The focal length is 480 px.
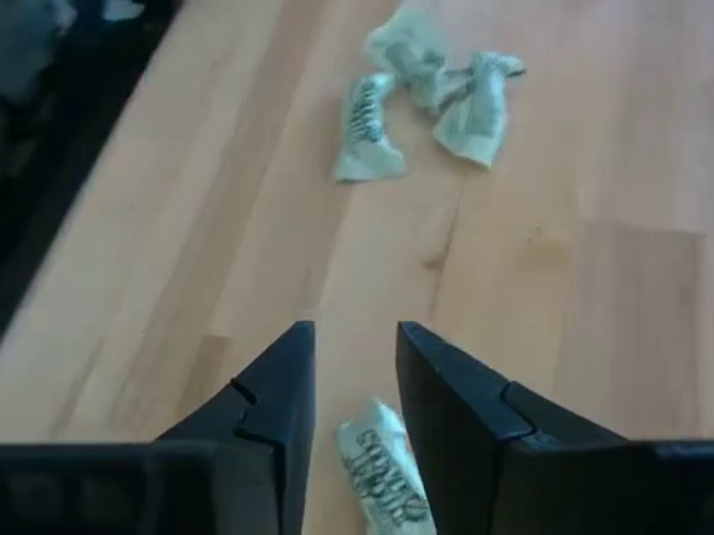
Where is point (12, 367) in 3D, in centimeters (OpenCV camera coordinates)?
(-15.2, 4.5, 20.3)

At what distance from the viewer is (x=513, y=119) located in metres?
0.218

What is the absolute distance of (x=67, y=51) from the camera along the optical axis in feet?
1.758

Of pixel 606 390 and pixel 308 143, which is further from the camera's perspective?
pixel 308 143

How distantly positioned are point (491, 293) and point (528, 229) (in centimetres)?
3.1

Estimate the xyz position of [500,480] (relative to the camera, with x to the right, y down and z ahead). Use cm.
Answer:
(1.8, 2.7, 6.4)

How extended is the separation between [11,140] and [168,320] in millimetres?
421

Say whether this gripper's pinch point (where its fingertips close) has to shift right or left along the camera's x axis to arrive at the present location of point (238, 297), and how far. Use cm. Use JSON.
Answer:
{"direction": "left", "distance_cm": 5.2}

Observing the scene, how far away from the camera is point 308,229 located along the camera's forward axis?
0.210 metres

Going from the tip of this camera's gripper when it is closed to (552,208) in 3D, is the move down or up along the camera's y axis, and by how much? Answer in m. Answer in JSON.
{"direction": "up", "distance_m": 0.041}

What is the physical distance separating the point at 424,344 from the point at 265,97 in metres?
0.191

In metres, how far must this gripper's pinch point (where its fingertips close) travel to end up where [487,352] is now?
0.082

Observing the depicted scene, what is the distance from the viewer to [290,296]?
198 millimetres

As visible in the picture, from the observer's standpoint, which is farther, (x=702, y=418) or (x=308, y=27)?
(x=308, y=27)

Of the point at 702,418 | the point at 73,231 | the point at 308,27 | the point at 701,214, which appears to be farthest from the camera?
the point at 308,27

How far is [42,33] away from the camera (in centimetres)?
52.0

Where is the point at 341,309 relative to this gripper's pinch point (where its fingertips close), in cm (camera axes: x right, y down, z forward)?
(-0.9, -0.1, 8.3)

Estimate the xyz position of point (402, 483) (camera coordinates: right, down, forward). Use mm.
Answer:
(15, 71, 160)

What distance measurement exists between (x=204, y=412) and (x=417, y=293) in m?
0.134

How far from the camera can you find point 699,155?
0.198 metres

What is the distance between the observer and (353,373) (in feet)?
0.595

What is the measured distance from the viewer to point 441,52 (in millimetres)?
223

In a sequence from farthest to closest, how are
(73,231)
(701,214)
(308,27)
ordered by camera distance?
(308,27)
(73,231)
(701,214)

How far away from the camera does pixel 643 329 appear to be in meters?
0.174

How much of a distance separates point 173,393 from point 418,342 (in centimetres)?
13.0

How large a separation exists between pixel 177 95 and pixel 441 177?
151 mm

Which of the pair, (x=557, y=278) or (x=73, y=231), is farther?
(x=73, y=231)
